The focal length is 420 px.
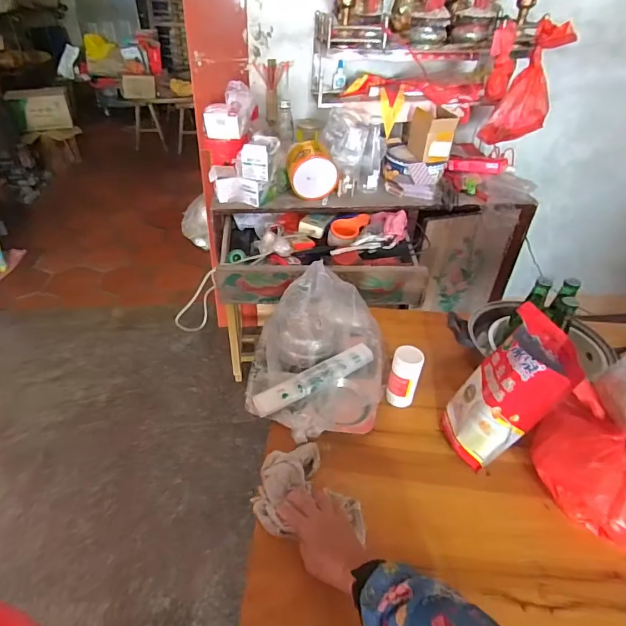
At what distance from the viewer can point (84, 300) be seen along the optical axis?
229.0cm

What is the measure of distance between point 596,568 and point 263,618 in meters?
0.479

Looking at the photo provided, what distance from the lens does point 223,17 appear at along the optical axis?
130.0cm

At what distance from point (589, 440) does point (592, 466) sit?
36 millimetres

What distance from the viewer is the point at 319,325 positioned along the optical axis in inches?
34.39

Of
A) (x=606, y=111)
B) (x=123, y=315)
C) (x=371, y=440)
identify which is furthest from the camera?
(x=123, y=315)

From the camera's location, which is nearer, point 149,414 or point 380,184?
point 380,184

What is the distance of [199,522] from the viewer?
1.286 meters

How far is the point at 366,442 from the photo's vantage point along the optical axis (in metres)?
0.760

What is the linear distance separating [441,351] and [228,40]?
119.3 cm

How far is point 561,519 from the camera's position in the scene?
0.688 m

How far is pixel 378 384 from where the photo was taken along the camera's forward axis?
0.868 m

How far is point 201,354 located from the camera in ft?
6.284

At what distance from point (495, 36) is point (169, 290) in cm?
213.5

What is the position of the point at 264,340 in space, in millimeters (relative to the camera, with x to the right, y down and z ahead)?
(-111, 58, 889)

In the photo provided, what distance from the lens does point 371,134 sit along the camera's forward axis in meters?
1.198

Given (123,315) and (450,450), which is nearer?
(450,450)

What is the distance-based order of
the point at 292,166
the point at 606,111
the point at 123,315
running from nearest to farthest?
the point at 292,166, the point at 606,111, the point at 123,315

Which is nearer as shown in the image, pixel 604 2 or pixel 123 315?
pixel 604 2

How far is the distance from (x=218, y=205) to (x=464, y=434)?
2.918ft

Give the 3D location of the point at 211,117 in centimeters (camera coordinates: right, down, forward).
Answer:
(-31.2, -58.5, 120.9)

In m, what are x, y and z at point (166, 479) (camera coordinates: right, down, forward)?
(-0.492, 0.549, 1.337)

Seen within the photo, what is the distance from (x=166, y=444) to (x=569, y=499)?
4.278 ft
